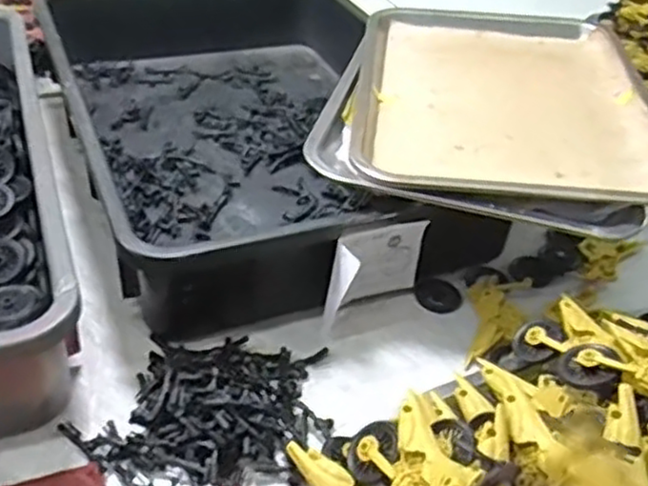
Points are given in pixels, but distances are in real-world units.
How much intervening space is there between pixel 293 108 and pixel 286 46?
0.572 feet

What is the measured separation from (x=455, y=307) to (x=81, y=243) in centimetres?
32.7

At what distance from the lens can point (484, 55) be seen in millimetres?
741

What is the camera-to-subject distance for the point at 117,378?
1.733 ft

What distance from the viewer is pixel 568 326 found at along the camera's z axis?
1.661 ft

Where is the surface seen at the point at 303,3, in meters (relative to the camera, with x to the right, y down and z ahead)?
(-0.027, -0.318, 0.958)

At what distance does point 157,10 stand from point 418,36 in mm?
330

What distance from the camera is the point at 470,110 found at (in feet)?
2.131

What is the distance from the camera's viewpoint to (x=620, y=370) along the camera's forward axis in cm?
43.3

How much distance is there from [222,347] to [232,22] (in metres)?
0.531

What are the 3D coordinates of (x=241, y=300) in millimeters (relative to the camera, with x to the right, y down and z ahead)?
(-62, 43, 552)

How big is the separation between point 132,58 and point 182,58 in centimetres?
6.1

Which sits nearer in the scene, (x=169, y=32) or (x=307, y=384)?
(x=307, y=384)

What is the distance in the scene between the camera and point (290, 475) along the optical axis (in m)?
0.474

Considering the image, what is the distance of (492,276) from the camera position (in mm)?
632

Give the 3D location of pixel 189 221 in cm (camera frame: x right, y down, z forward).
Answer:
(-12.2, -2.0, 66.5)

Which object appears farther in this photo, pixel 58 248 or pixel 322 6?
pixel 322 6

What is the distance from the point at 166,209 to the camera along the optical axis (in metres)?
0.674

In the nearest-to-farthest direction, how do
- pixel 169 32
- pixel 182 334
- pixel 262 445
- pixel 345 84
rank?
pixel 262 445
pixel 182 334
pixel 345 84
pixel 169 32

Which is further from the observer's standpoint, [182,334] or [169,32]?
[169,32]

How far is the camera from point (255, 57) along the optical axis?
951mm

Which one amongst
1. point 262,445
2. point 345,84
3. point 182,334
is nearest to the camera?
point 262,445

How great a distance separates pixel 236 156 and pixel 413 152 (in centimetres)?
24.1
